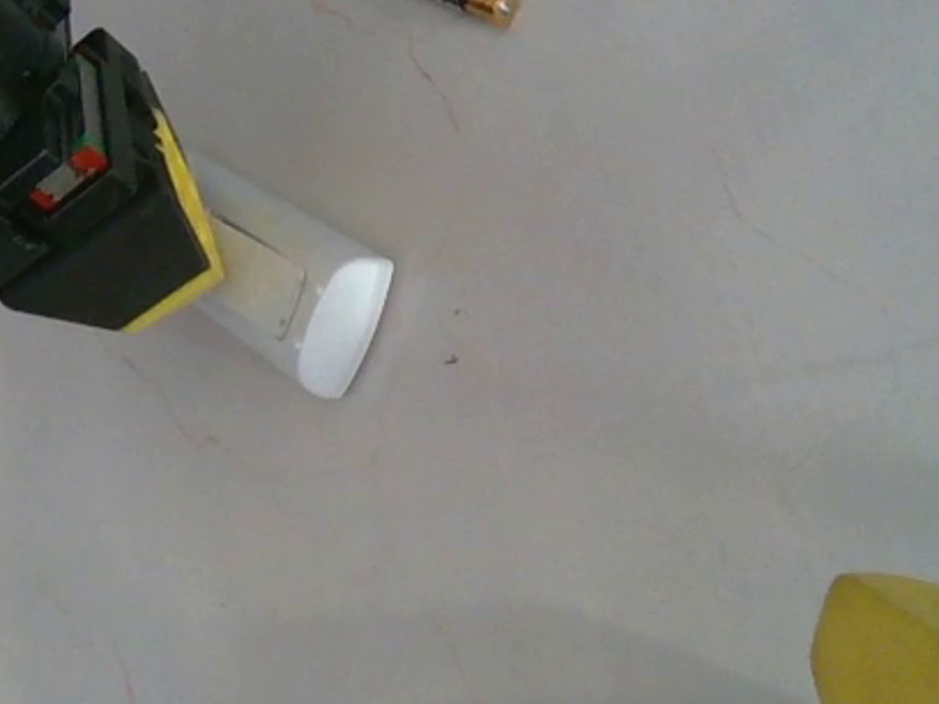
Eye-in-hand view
How far are you from the white remote at <311, 316>? Measure from the fingertips. Tell me briefly. Answer: About 0.193 m.
